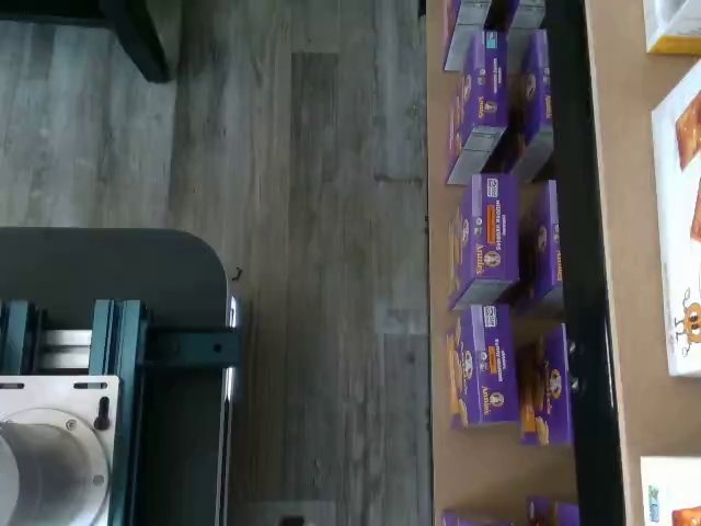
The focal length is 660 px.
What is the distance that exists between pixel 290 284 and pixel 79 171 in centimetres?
40.4

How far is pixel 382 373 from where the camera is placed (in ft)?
3.368

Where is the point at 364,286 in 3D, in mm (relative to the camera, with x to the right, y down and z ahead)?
(7, 19, 1059)

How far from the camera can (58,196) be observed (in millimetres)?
1096

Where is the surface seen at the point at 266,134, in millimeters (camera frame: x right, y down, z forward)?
(-158, -238, 1121)

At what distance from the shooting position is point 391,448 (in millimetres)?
1001

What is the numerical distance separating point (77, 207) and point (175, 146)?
0.619ft

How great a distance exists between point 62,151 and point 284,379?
21.10 inches

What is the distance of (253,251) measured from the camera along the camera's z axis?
3.517ft

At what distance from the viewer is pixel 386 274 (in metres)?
1.063

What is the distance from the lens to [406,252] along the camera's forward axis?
107.2 cm

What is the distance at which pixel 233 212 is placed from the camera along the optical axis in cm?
108.8

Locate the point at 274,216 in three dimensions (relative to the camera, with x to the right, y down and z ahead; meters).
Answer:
(-0.141, -0.096, 1.086)

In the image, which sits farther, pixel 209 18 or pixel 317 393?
pixel 209 18

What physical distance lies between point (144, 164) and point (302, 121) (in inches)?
10.83

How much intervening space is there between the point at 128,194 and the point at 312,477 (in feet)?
1.787

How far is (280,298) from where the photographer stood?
1.055m

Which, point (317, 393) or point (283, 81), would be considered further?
point (283, 81)

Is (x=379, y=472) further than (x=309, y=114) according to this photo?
No

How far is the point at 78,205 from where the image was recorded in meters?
1.093

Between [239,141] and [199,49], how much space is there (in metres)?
0.189
